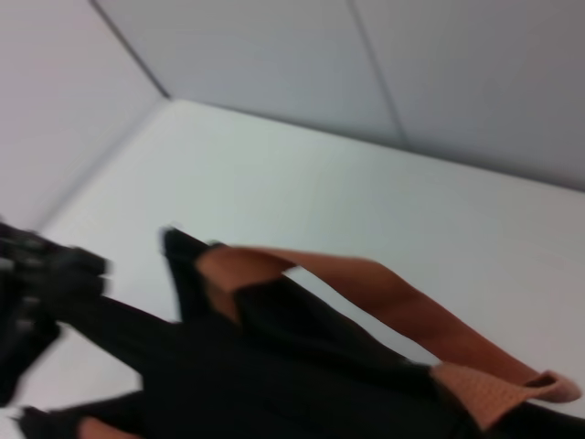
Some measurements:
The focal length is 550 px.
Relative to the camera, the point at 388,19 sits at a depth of 42 cm.
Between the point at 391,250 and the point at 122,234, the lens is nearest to the point at 391,250.
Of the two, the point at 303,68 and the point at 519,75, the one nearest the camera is the point at 519,75.
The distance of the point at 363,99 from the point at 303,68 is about 7 cm.
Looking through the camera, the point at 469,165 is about 51 cm away.
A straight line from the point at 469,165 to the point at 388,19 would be 16 cm long.
